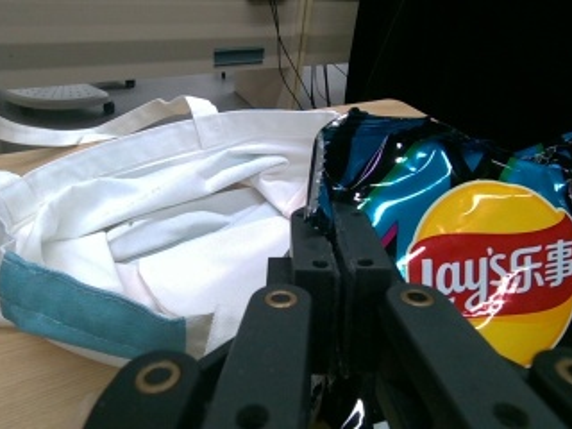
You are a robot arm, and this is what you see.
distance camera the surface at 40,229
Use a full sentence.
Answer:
In this image, the depth of the surface at 40,229 is roughly 25.5cm.
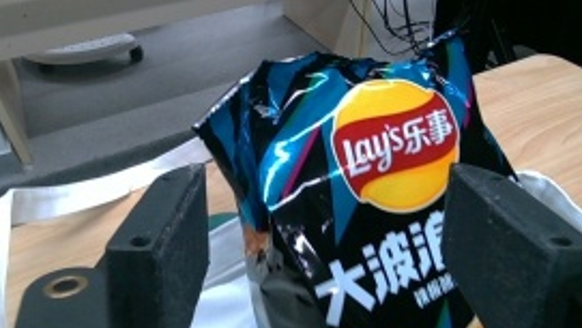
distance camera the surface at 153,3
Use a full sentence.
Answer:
In this image, the depth of the surface at 153,3 is roughly 127.2cm.
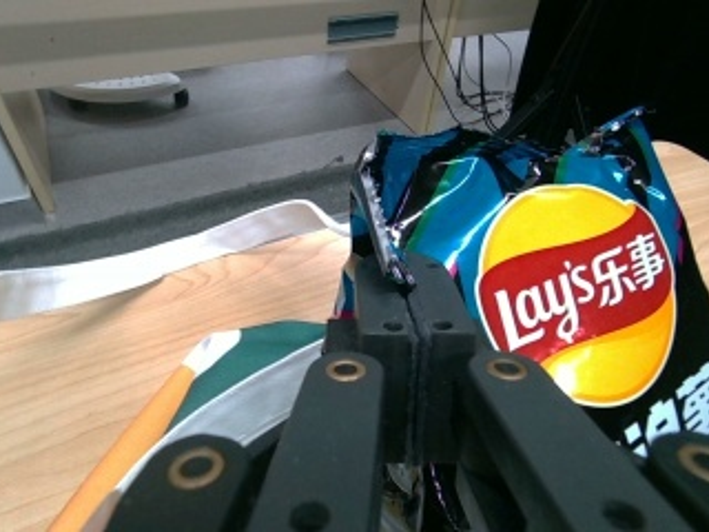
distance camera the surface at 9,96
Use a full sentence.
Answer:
In this image, the depth of the surface at 9,96 is roughly 110.4cm.
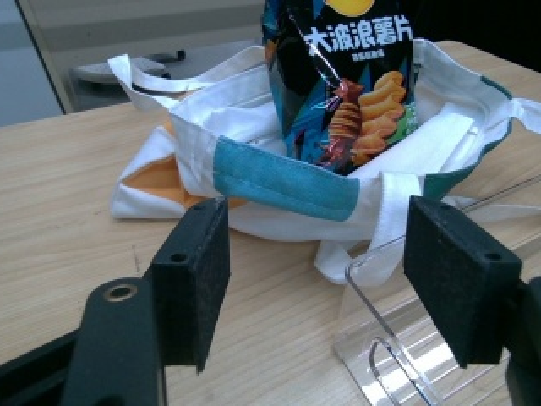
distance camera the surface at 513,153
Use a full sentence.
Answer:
In this image, the depth of the surface at 513,153 is roughly 40.6cm.
